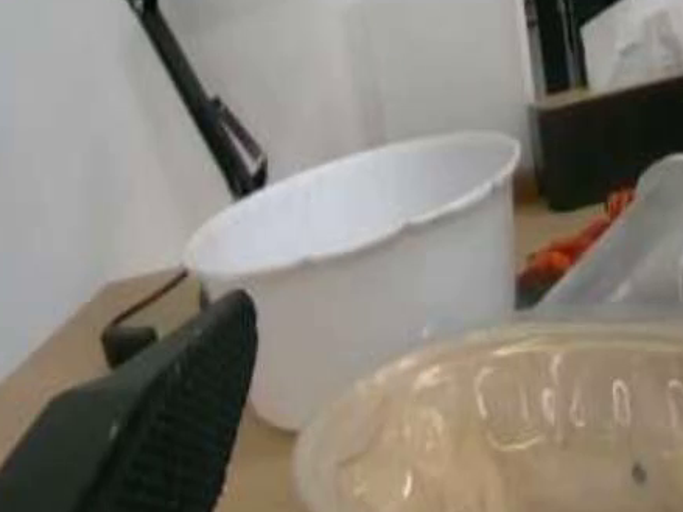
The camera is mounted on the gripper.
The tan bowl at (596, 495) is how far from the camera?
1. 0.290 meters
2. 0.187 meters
1
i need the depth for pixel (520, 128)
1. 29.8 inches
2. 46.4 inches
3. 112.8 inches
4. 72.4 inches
1
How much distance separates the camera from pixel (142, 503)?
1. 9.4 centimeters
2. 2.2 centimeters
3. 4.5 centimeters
1
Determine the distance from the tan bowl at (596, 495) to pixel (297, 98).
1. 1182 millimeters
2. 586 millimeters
2
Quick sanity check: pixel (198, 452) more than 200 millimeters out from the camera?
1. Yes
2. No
2
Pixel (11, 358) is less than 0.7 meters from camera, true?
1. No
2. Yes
1
